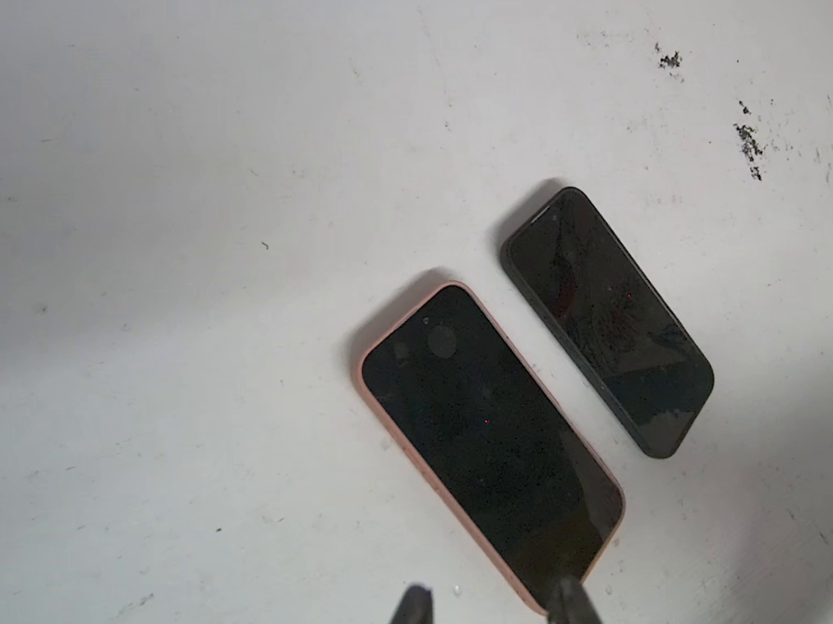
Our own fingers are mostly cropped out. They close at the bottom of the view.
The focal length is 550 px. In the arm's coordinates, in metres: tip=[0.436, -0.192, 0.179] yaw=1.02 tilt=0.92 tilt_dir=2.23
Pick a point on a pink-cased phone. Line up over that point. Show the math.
Pink-cased phone: at (438, 287)
Spot straight below the gripper: (317, 561)
Gap right in the image ≈ 0.047 m
Gap up in the image ≈ 0.122 m
Image right, in the arm's axes = (cos(yaw), sin(yaw)) = (cos(1.02), sin(1.02)) = (0.523, 0.852)
Image up, in the arm's axes = (-sin(yaw), cos(yaw)) = (-0.852, 0.523)
Move = gap right × image right + gap up × image up = 0.047 × (0.523, 0.852) + 0.122 × (-0.852, 0.523) = (-0.079, 0.104) m
Target = tip + move = (0.436, -0.192) + (-0.079, 0.104) = (0.357, -0.088) m
Length of the move = √((-0.079)² + 0.104²) = 0.131 m
Lined up already (within 0.02 m)? 0.131 ≥ 0.02, so no
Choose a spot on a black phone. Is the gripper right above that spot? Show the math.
Black phone: at (569, 263)
Spot straight below the gripper: (317, 561)
Gap right in the image ≈ 0.123 m
Gap up in the image ≈ 0.144 m
Image right, in the arm's axes = (cos(yaw), sin(yaw)) = (cos(1.02), sin(1.02)) = (0.523, 0.852)
Image up, in the arm's axes = (-sin(yaw), cos(yaw)) = (-0.852, 0.523)
Move = gap right × image right + gap up × image up = 0.123 × (0.523, 0.852) + 0.144 × (-0.852, 0.523) = (-0.058, 0.180) m
Target = tip + move = (0.436, -0.192) + (-0.058, 0.180) = (0.378, -0.012) m
Length of the move = √((-0.058)² + 0.180²) = 0.189 m
Lined up (within 0.02 m)? 0.189 ≥ 0.02, so no
